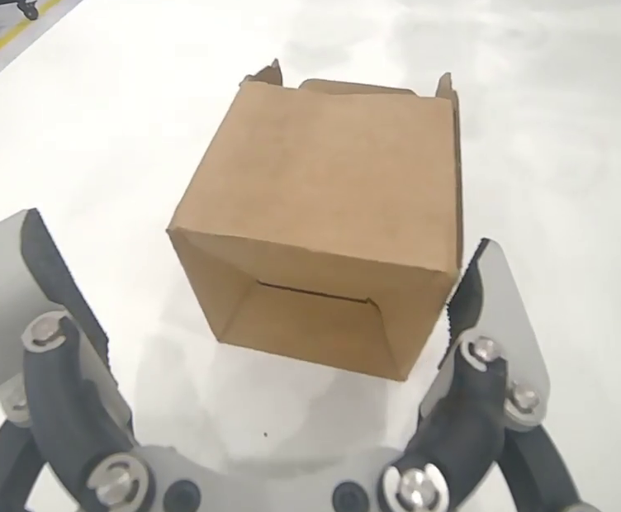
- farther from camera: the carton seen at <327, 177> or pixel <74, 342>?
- The carton seen at <327, 177>.
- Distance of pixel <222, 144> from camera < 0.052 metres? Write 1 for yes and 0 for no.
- 0
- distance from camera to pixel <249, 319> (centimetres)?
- ~15.3 centimetres.
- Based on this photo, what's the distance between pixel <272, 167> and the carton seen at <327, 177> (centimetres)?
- ~1.7 centimetres.
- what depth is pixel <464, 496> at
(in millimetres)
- ~67 millimetres.
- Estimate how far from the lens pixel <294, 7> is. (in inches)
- ~14.8 inches.
